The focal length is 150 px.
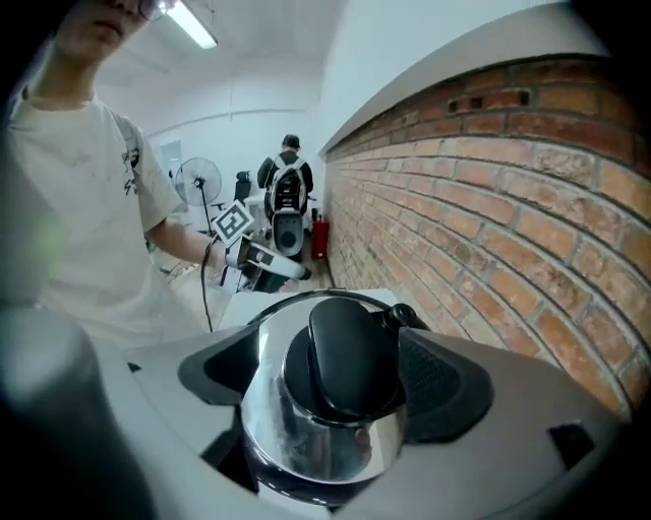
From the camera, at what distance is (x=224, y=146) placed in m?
2.017

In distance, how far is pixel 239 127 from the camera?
74.53 inches

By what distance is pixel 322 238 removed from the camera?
6.706ft

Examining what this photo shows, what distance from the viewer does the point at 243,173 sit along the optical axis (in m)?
2.235

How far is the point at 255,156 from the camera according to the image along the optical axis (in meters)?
2.165

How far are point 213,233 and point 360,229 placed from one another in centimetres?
288.9

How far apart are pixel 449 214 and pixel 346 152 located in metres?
1.158

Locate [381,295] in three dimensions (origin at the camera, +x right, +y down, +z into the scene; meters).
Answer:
(0.216, 0.151, 0.551)

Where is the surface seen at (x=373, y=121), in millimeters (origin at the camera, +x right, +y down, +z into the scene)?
(263, -714, 650)

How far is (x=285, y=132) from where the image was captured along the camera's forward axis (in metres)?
2.014

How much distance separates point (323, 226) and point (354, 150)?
1084 millimetres

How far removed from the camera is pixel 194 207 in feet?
7.980

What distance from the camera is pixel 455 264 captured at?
0.989 ft

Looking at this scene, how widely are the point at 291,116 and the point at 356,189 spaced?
2082 mm

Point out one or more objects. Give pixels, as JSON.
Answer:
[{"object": "lid knob", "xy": [341, 346]}]

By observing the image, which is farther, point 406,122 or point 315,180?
point 315,180

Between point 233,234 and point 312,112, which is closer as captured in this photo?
point 233,234

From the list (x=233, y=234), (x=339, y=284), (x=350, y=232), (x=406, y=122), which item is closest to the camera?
(x=233, y=234)
